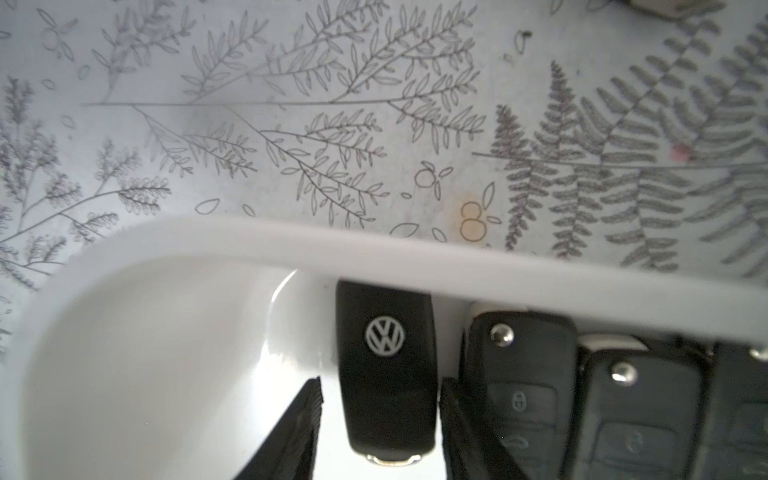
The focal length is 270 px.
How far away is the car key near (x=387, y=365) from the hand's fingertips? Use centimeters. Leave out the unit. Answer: 1.4
